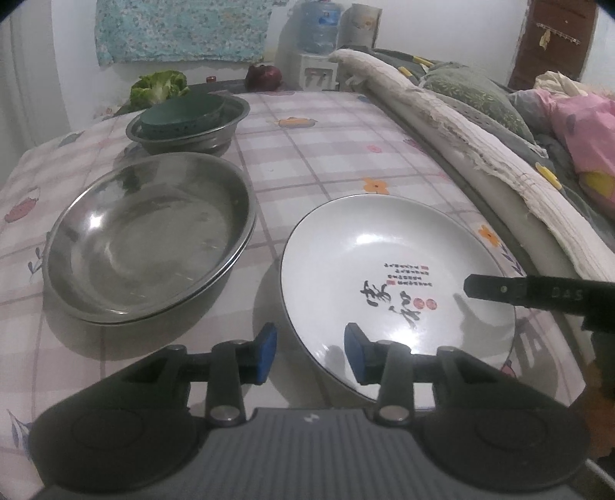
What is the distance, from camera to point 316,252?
0.216 m

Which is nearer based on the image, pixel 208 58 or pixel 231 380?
pixel 231 380

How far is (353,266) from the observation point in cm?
22.6

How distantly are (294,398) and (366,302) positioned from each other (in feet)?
0.281

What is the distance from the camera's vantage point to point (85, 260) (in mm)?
204

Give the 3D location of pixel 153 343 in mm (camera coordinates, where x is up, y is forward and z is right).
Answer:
(-56, 173, -108)

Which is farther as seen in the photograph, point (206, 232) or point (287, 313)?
point (206, 232)

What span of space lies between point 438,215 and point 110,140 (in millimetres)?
494

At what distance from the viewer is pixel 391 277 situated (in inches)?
8.81

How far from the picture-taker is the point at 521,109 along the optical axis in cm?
54.6

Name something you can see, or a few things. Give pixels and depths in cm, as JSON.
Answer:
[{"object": "green bowl", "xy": [180, 112], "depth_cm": 33.2}, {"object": "steel bowl", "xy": [215, 130], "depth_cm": 28.6}, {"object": "white plate", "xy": [384, 269], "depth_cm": 22.8}, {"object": "red onion", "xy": [263, 77], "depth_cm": 59.7}, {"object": "lettuce", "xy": [157, 87], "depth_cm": 54.3}, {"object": "checked tablecloth", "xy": [327, 146], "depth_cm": 37.2}]

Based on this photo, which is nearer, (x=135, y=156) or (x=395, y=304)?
(x=395, y=304)

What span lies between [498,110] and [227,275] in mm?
627

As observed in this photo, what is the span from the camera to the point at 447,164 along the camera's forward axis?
42.2 centimetres

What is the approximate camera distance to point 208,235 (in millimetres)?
242

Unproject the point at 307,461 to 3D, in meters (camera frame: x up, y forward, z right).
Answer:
(-0.038, 0.046, -0.001)

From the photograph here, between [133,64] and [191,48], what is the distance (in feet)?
1.425

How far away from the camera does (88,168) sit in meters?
0.308
